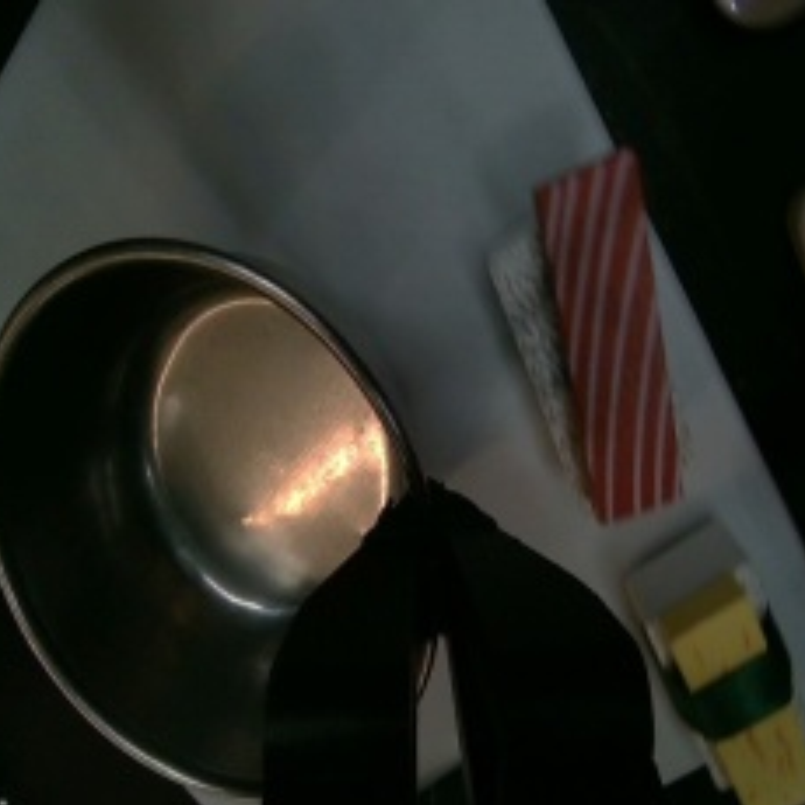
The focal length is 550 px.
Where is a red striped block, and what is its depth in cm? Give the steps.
Location: (614, 334)
Edge pixels: (519, 353), (660, 328)
Size in pixels = sqrt((660 - 519)^2 + (353 - 328)^2) = 143 px
Physical size ≈ 4.0 cm
Depth = focal length * physical size / size in pixels = 550 * 4.0 / 143 = 15.4 cm
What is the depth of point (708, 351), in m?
0.185
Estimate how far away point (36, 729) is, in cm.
27.8
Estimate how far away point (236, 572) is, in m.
0.172
